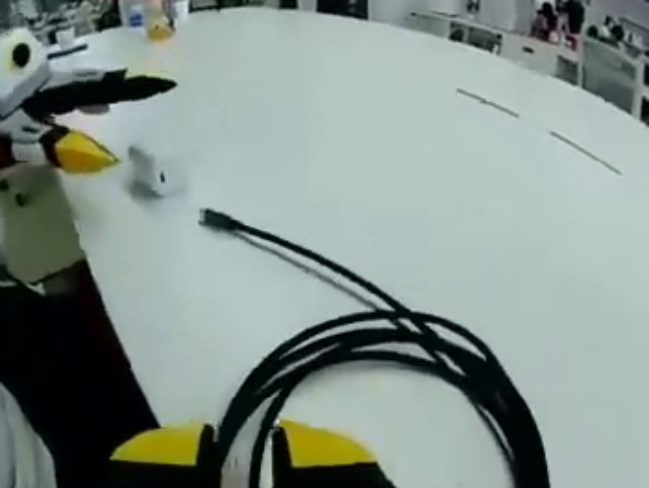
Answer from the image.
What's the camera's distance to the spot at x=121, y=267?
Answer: It's roughly 215 mm from the lens.
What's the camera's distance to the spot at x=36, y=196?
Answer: It's roughly 1591 mm from the lens.
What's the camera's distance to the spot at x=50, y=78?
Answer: It's roughly 277 mm from the lens.
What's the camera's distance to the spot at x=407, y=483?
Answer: It's roughly 135 mm from the lens.
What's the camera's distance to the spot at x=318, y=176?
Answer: It's roughly 317 mm from the lens.
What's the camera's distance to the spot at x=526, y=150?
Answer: It's roughly 423 mm from the lens.
